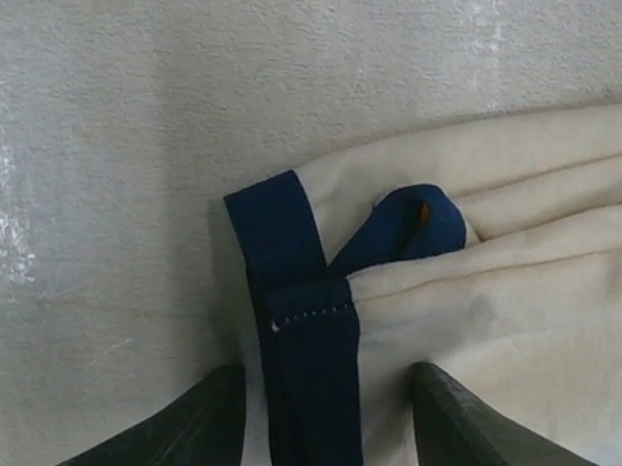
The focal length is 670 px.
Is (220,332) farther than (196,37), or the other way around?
(220,332)

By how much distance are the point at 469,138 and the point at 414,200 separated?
0.02 meters

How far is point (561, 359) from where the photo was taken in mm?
150

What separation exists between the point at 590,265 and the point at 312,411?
0.219 feet

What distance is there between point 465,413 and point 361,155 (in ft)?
0.19

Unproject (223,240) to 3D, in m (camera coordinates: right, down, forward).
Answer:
(-0.018, 0.002, 0.142)

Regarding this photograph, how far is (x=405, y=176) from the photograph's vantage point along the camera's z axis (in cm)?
14.0

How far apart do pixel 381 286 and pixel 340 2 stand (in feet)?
0.18

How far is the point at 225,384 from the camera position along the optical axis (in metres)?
0.12

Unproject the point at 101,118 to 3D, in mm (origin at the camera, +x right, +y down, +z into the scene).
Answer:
(-40, -22, 129)

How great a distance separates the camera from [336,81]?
0.436ft

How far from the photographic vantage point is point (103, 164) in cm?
13.2

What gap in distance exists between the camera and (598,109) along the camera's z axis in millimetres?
144

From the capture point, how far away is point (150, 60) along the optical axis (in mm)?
126

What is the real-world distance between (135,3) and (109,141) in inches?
1.05

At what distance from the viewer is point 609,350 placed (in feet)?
0.50

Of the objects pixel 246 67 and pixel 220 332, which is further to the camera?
pixel 220 332

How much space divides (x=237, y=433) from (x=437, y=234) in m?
0.06

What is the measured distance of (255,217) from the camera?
13.4 cm

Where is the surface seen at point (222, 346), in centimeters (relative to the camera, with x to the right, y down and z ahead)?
(-2.0, 2.5, 15.1)
